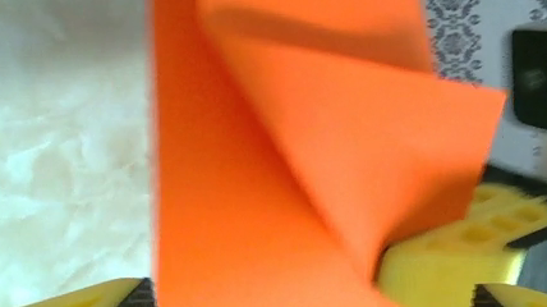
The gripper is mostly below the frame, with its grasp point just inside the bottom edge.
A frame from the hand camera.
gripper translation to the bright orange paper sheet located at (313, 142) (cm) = left: 0.0; up: 0.8; forward: 4.8
